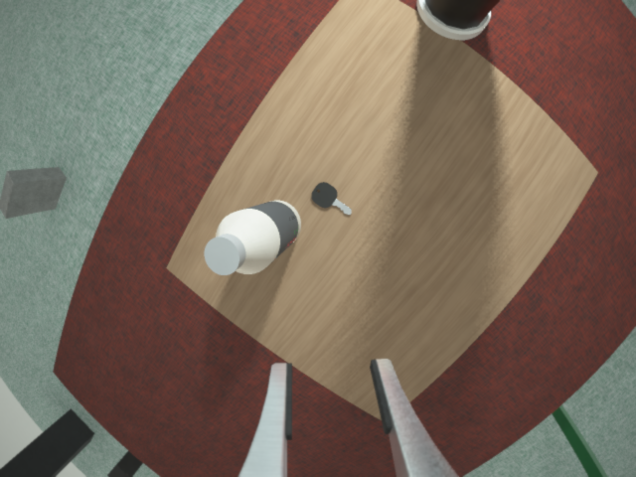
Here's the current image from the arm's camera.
Question: Out of the spot at pixel column 81, row 359 and the bottle @ column 252, row 238, which is closer in? Format: JSON
Answer: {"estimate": "bottle @ column 252, row 238"}

Question: How far is the spot at pixel column 162, row 331 from me, looking through this camera in m? Format: JSON
Answer: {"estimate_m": 0.444}

Question: The bottle @ column 252, row 238 to the key @ column 328, row 197, how far in m? Format: JSON
Answer: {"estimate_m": 0.133}

Question: Distance from camera to the spot at pixel column 69, row 289 minus distance to the key @ column 328, row 197: what is it in m? Format: JSON
Answer: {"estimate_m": 1.223}

Question: Looking at this photo, what's the depth of the spot at pixel column 43, row 88 in m? Format: JSON
Answer: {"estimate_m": 1.337}

Question: Find out if the spot at pixel column 188, row 429 is farther than 0.2 meters from the camera
Format: JSON
Answer: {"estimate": true}

Question: camera to the spot at pixel column 30, row 129 distance pls
I need it in m. Format: JSON
Answer: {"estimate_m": 1.413}

